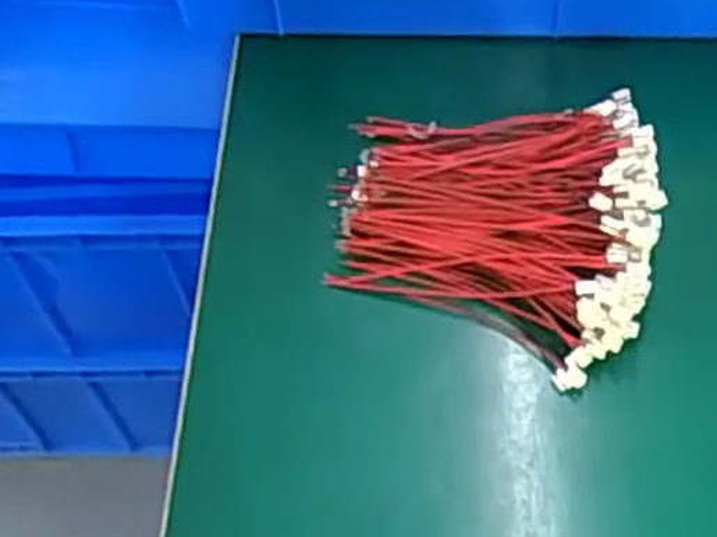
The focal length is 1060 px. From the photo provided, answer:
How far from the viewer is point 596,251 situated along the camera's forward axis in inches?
18.30

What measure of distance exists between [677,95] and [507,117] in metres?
0.10

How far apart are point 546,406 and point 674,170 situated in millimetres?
145

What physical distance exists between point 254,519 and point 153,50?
2.213 feet

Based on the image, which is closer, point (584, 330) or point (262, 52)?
point (584, 330)

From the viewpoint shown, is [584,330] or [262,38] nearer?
[584,330]

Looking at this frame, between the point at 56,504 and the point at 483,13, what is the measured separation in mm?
884

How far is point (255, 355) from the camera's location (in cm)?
48.9

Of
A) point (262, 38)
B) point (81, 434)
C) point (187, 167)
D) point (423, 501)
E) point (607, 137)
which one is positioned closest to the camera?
point (423, 501)

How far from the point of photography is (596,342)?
45.9 centimetres

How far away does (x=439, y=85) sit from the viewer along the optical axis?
55.2 centimetres

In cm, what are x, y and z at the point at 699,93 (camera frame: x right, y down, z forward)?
(18.5, -9.5, 56.0)

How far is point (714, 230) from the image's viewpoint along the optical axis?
0.52m

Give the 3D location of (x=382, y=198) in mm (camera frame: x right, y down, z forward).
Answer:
(11, -33, 496)

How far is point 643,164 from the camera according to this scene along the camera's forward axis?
477mm

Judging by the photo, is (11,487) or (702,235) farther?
(11,487)

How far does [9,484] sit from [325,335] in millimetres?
879

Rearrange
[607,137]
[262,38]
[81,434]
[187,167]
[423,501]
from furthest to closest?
[81,434] > [187,167] > [262,38] > [607,137] > [423,501]

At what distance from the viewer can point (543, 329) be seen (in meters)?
0.47

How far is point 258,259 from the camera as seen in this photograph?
0.52 metres

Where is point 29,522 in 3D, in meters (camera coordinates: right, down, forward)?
(-0.358, 0.279, 1.242)

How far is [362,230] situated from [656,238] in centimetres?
13.4

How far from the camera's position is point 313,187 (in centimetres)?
52.8
